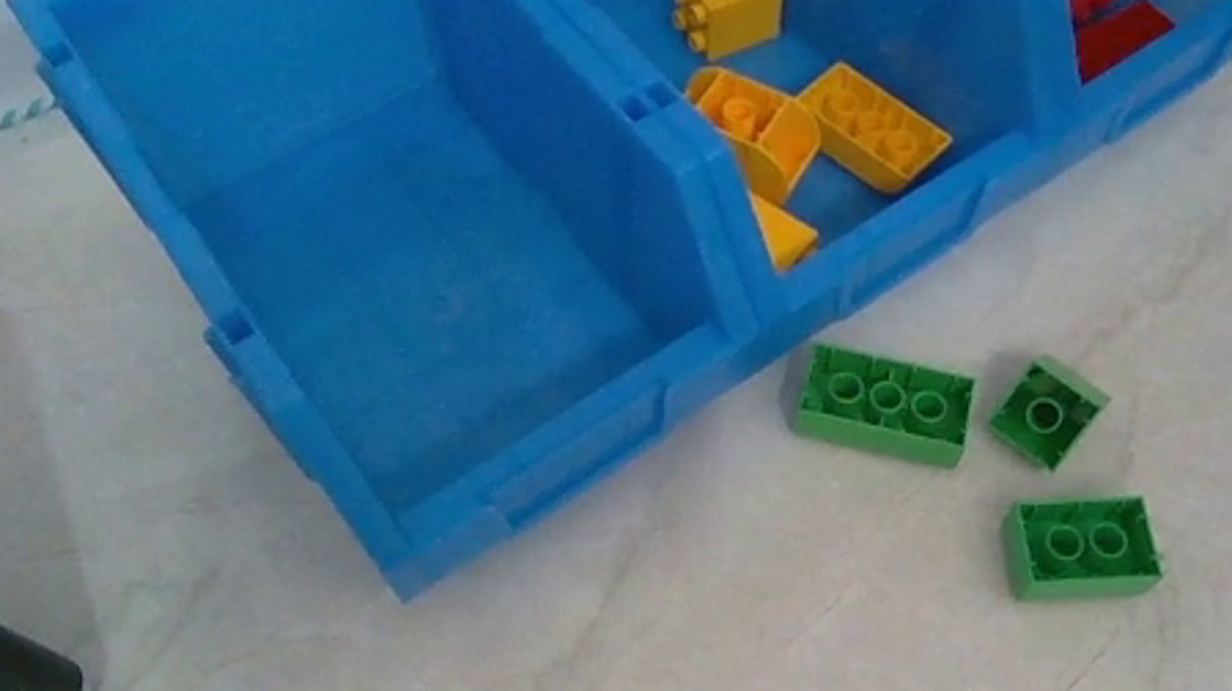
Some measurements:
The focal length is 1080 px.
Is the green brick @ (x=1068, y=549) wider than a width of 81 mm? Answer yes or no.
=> no
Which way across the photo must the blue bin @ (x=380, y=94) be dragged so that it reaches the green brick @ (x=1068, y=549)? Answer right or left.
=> right
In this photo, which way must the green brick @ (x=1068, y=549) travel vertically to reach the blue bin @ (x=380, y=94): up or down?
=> up
